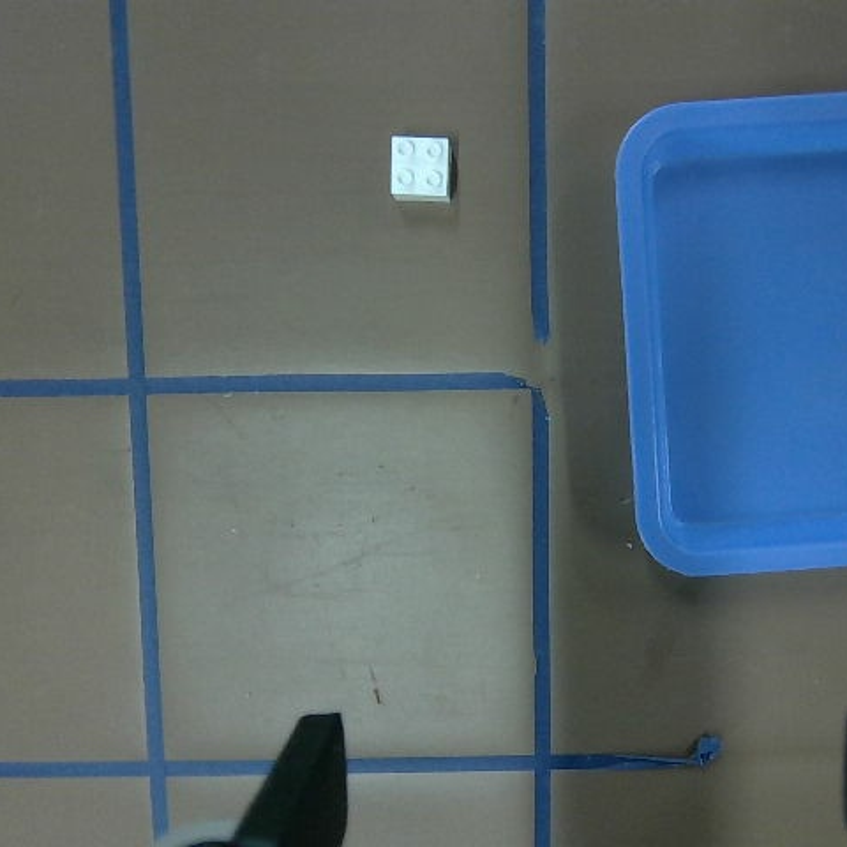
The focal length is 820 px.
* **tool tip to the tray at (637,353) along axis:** 308 mm
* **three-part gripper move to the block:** left: 78 mm / up: 171 mm / forward: 331 mm
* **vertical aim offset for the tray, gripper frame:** up: 66 mm
